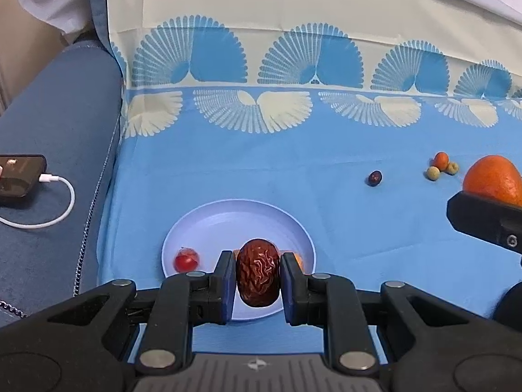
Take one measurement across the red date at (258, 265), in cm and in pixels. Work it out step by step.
Actual size ≈ 3.1 cm
Endpoints: (258, 238), (258, 307)
Apparent size = 307 - 238 = 69 px
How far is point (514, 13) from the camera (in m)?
0.762
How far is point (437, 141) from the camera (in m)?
0.702
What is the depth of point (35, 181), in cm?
30.6
